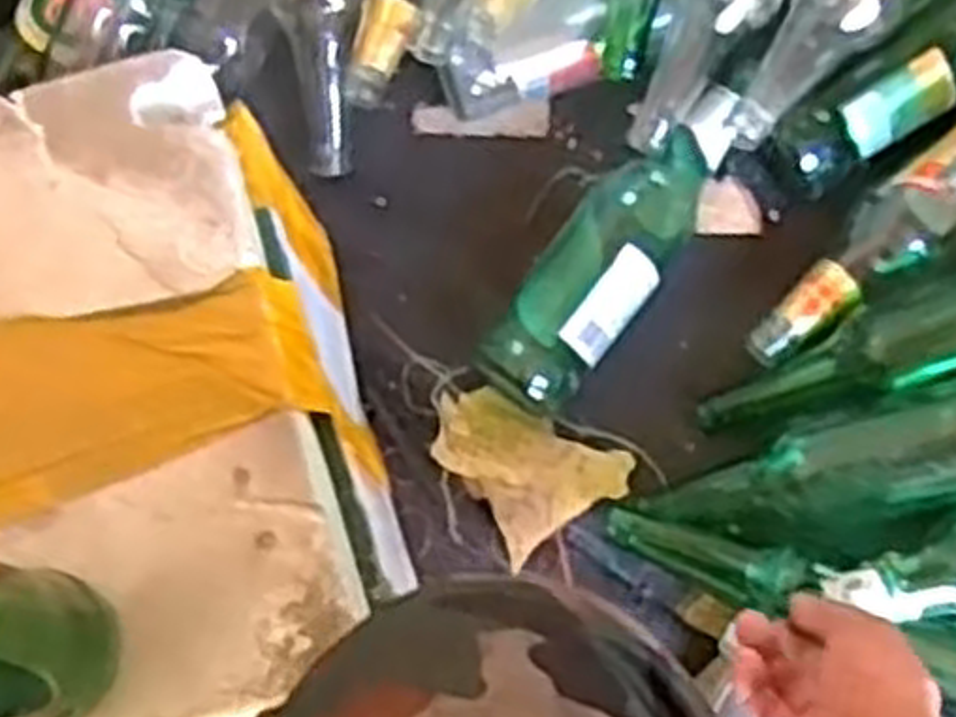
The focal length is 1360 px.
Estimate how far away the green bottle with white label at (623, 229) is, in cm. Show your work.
Edge pixels: (733, 91), (508, 395)
Actual size ≈ 24.1 cm
Size in the image = √((733 − 508)² + (395 − 91)²) = 378 px
Depth = focal length × actual size / size in the image = 1360 × 24.1 / 378 = 86.7 cm
